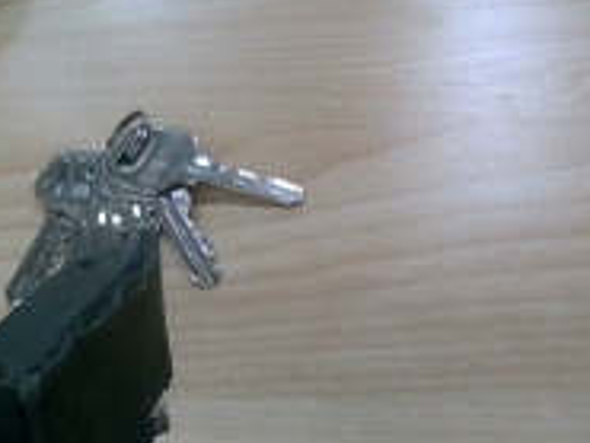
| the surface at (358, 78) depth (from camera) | 21.5 centimetres. |
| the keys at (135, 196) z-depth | 18.3 centimetres. |
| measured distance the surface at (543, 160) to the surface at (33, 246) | 13.1 centimetres. |
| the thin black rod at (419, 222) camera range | Not in frame. |
